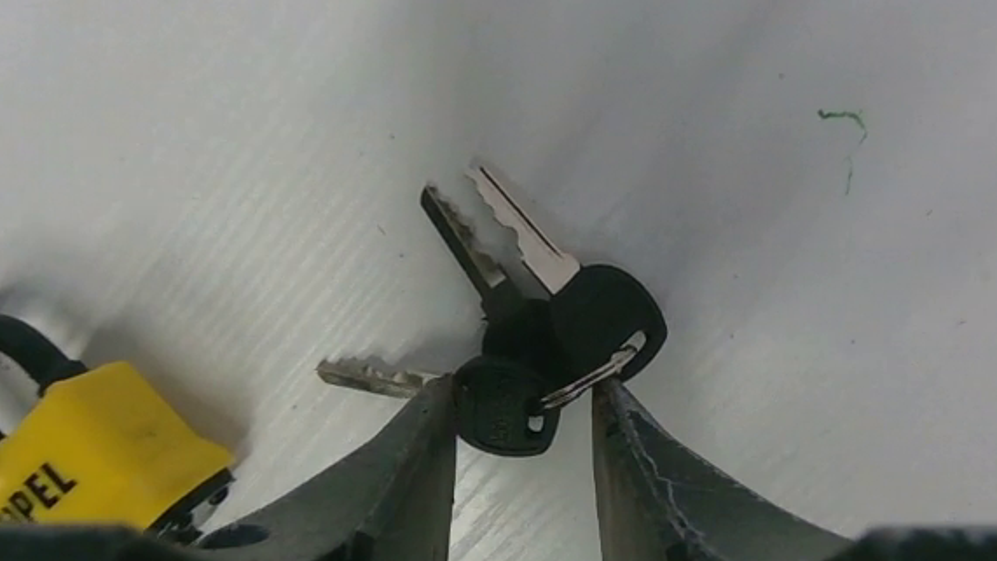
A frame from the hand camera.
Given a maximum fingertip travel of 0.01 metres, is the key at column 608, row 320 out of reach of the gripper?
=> Yes.
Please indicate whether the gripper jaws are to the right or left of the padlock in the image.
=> Right.
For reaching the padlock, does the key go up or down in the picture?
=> Down.
